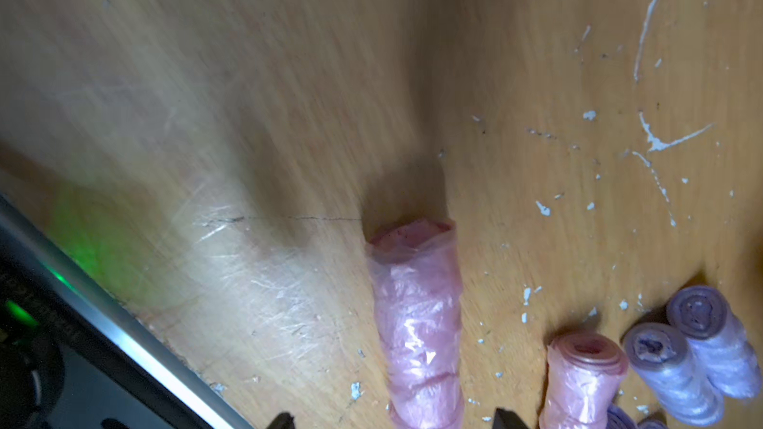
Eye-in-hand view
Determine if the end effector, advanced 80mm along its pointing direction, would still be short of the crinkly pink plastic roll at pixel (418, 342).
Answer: No
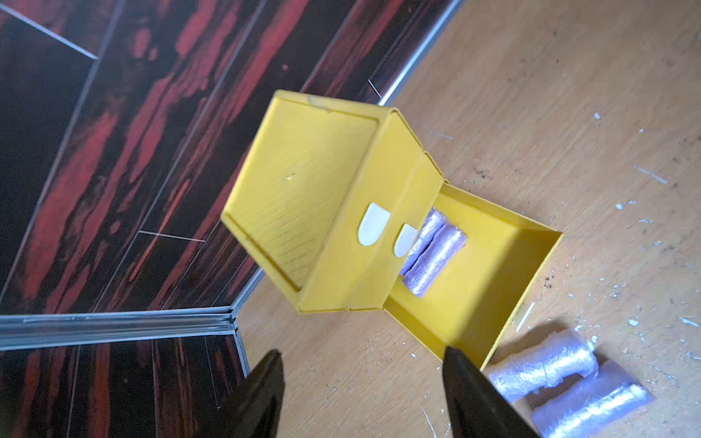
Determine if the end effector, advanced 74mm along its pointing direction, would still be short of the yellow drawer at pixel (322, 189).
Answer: Yes
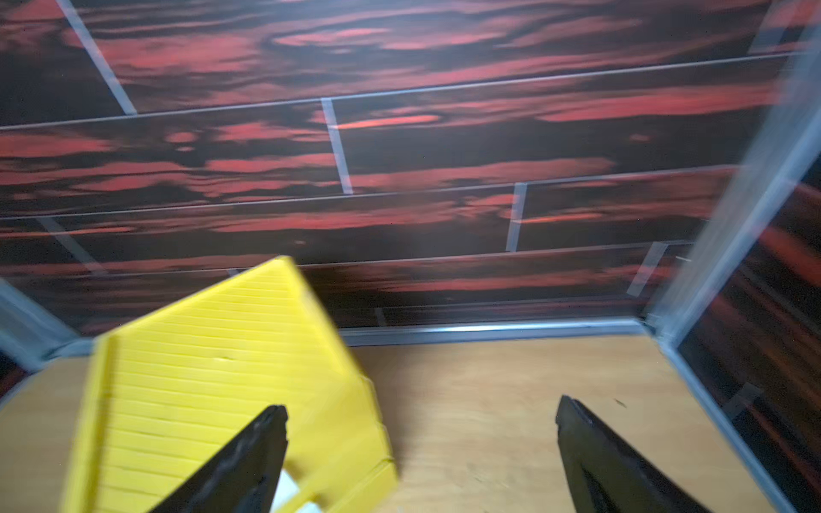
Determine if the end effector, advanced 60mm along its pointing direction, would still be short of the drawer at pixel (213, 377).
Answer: Yes
